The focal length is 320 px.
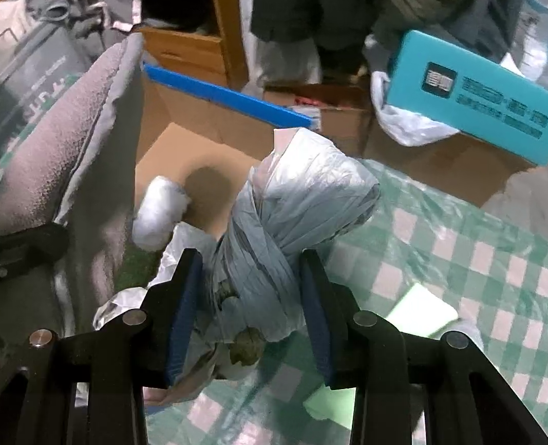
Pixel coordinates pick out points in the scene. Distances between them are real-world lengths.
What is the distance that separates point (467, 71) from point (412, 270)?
0.318 m

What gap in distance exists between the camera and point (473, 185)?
59.4cm

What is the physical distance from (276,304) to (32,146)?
0.116 metres

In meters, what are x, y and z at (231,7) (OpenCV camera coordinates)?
(-0.099, -0.527, 0.647)

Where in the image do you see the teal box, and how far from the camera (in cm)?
(479, 99), 40.3 cm

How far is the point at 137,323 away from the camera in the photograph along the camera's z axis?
0.247 ft

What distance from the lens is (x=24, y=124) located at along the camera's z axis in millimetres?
460

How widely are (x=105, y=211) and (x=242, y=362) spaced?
0.102 metres

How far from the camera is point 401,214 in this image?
0.346 m

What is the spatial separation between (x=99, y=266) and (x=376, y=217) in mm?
284

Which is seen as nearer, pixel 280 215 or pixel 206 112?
pixel 280 215

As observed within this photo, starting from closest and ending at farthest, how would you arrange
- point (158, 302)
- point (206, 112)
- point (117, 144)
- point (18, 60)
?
1. point (158, 302)
2. point (117, 144)
3. point (206, 112)
4. point (18, 60)

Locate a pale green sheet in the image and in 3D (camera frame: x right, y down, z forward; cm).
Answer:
(422, 312), at (16.3, 10.3, 31.1)

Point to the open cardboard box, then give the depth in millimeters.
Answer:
(202, 151), 399 millimeters

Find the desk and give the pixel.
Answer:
[520,284]

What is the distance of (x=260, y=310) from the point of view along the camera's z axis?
11.0cm

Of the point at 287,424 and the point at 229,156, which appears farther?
the point at 229,156

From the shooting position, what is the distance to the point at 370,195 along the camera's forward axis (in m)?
0.102

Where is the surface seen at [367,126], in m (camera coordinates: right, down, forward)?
(0.224, -0.220, 0.699)

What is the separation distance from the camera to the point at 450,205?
0.339 metres

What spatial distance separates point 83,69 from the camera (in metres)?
0.528

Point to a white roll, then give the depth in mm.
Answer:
(161, 212), 317 mm
